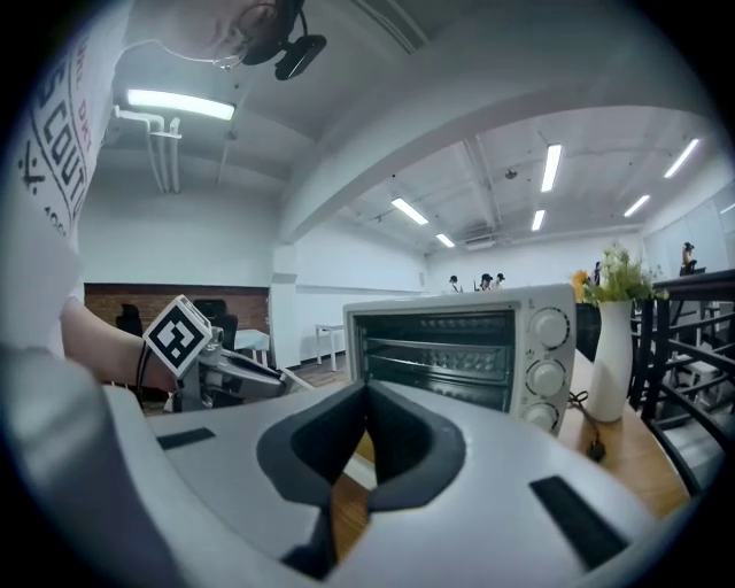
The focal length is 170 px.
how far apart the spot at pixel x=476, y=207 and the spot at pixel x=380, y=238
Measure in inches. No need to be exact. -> About 105 inches apart.
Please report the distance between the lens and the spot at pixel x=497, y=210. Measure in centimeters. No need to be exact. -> It's roughly 378 centimeters from the lens.
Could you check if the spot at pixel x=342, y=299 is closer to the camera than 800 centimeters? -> yep
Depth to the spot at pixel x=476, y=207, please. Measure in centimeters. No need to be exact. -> It's about 378 centimeters away.
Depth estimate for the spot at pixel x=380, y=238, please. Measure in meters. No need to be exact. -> It's roughly 4.54 meters from the lens.
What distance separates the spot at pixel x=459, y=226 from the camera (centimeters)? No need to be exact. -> The depth is 485 centimeters.
